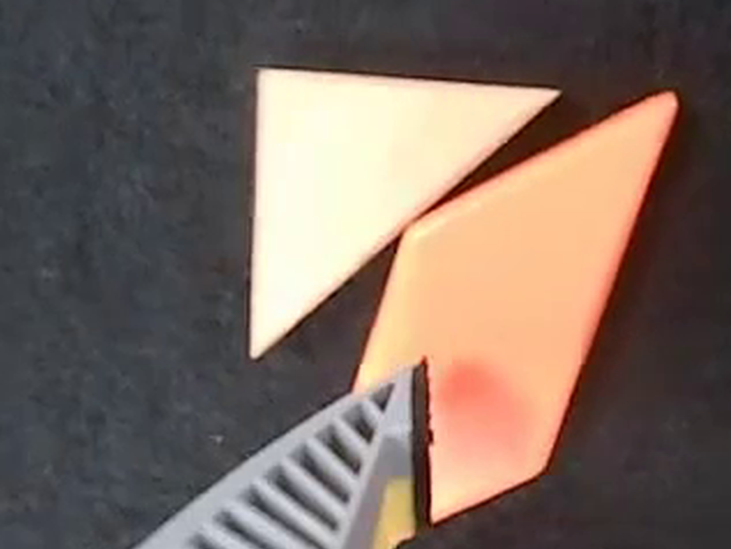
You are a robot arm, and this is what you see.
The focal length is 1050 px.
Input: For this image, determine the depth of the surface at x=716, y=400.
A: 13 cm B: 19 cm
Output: A
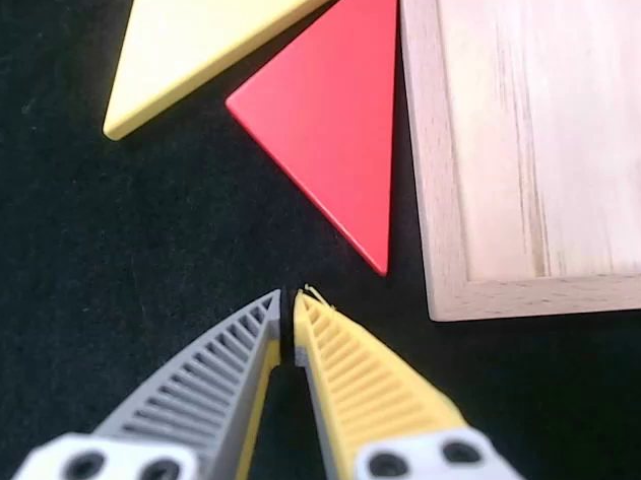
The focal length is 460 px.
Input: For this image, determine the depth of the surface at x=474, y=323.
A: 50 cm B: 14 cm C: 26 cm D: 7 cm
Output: B
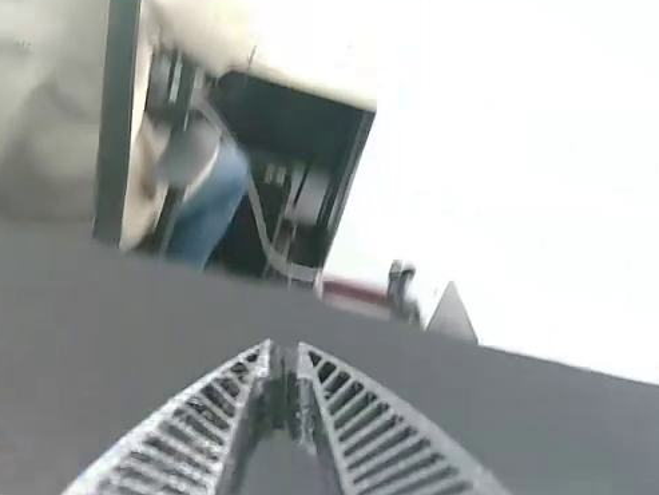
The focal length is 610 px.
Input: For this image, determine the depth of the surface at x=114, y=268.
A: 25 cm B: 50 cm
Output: B
